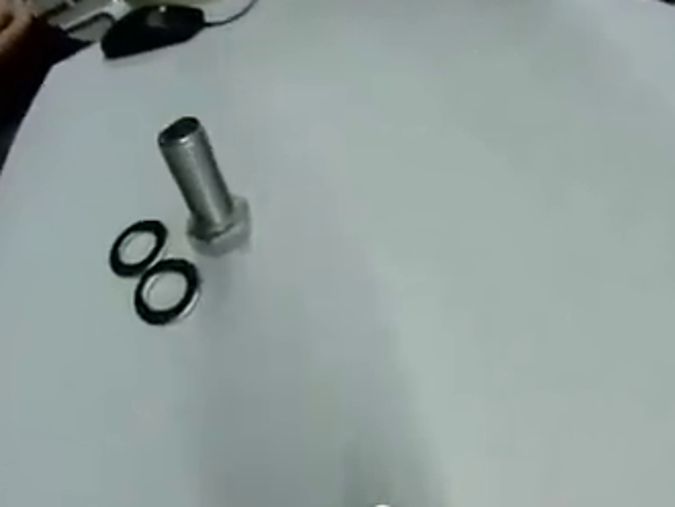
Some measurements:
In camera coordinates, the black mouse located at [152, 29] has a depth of 35 centimeters.
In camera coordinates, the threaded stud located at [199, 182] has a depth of 18 centimeters.
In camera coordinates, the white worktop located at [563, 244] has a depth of 20 centimeters.
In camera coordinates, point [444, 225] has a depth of 21 centimeters.
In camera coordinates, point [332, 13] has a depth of 37 centimeters.
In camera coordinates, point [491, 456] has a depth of 14 centimeters.
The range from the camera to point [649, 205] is 21 centimeters.
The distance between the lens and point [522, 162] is 23 centimeters.
